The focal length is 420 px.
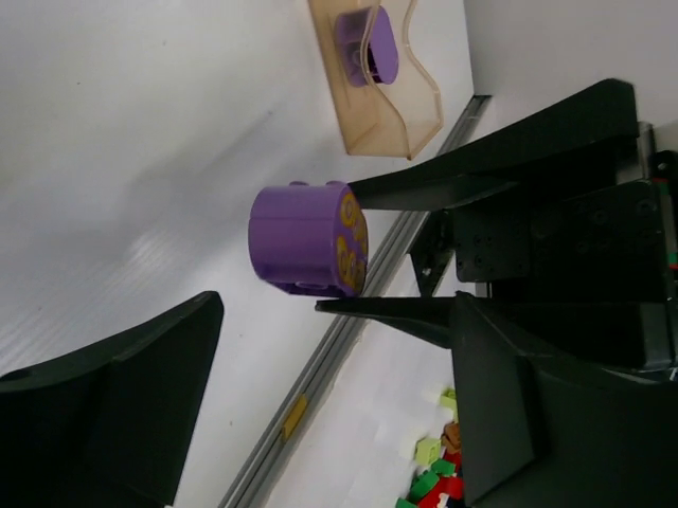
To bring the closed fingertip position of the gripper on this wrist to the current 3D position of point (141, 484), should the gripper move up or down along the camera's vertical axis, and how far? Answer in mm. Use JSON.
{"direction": "down", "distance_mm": 35}

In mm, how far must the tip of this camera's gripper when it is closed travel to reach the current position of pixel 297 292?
25

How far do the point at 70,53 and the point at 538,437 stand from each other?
0.234 metres

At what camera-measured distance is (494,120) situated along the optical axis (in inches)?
28.28

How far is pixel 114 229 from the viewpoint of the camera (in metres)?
0.216

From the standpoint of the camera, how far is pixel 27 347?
189 millimetres

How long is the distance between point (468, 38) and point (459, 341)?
0.668 metres

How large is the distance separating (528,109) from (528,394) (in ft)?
2.391

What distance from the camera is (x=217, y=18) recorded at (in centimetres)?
25.1

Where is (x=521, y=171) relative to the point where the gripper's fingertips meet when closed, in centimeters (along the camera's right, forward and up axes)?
(7.7, 1.2, 5.0)

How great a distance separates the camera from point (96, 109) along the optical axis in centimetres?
20.1

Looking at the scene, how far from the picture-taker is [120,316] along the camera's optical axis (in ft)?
0.735

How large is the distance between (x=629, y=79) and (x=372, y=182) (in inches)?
24.59

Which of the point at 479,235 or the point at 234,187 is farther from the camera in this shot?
the point at 234,187

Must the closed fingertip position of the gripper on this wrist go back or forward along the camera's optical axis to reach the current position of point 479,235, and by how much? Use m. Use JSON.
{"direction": "forward", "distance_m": 0.054}

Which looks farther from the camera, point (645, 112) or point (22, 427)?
point (645, 112)

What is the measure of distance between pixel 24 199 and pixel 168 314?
0.118 metres

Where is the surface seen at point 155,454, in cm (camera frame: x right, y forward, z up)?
(-4.5, 10.1, -4.8)

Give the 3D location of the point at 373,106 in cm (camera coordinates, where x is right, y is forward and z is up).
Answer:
(2.9, 35.6, 13.0)

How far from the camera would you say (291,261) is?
14.9 centimetres

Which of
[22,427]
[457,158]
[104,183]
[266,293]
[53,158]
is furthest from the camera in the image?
[266,293]

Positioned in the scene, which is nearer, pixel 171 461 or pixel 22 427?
pixel 22 427

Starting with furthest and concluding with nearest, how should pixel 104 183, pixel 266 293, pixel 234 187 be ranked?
pixel 266 293
pixel 234 187
pixel 104 183

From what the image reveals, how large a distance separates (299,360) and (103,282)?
0.623 feet

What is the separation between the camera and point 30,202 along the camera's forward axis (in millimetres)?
183

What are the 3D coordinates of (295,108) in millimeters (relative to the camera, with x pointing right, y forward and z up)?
(-34, 318, 114)

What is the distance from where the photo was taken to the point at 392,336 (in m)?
0.501
